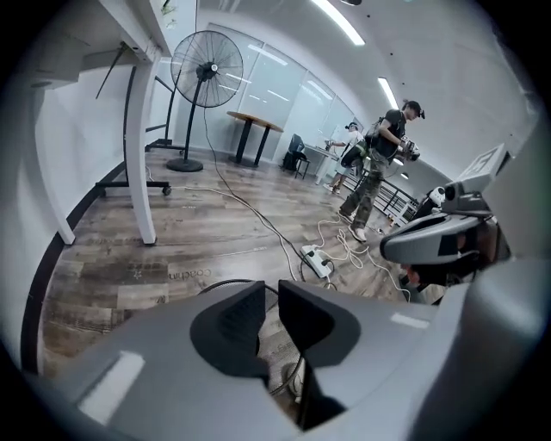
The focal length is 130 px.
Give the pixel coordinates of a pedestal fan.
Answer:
[204, 61]

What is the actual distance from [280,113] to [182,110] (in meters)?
1.98

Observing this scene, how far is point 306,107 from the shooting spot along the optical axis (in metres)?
2.51

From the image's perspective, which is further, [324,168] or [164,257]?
[324,168]

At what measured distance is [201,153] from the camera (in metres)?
1.91

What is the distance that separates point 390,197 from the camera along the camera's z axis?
343.0 centimetres

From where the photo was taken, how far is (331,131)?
10.602 feet

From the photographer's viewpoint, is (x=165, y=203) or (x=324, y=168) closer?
(x=165, y=203)

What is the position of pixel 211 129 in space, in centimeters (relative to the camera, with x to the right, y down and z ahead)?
(-115.0, -167.9, 208.5)

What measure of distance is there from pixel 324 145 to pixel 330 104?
1222 millimetres

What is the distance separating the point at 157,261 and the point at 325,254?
0.94m

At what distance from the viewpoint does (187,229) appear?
2.076 ft

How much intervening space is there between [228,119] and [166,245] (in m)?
2.60

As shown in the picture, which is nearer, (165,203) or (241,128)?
(165,203)

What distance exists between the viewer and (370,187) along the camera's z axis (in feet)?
4.11

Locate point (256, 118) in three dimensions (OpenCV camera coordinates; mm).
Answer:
(-210, -1361, 1532)

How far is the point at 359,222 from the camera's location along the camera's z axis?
1330 millimetres

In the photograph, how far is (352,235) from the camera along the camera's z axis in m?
1.30
